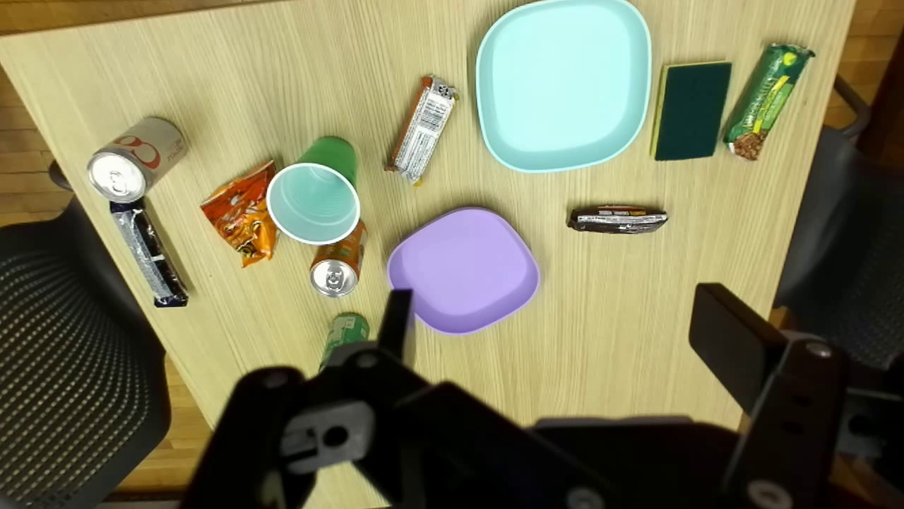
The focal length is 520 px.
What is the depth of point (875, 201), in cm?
93.8
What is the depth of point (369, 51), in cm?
55.6
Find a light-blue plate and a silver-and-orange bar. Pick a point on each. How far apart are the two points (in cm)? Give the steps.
Light-blue plate: pixel (563, 85), depth ≈ 58.1 cm
Silver-and-orange bar: pixel (423, 131), depth ≈ 57.9 cm
Difference in the image plane ≈ 16.7 cm
Depth difference = 58.1 - 57.9 = 0.2 cm
Total distance = sqrt(difference in the image plane^2 + depth difference^2) = sqrt(16.7^2 + 0.2^2) = 16.7 cm
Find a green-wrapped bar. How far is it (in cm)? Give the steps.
Location: (768, 103)
Edges: (746, 87), (782, 107)
Span in pixels = sqrt((782 - 746)^2 + (107 - 87)^2) = 41 px
Actual span ≈ 4.7 cm
Distance from the camera = focal length * actual span / span in pixels = 520 * 4.7 / 41 = 59.6 cm
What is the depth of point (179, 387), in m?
1.909
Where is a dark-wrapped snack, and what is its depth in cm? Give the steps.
Location: (617, 219)
Edges: (568, 219), (667, 219)
Span in pixels = 667 - 568 = 99 px
Actual span ≈ 12.6 cm
Distance from the camera = focal length * actual span / span in pixels = 520 * 12.6 / 99 = 66.2 cm
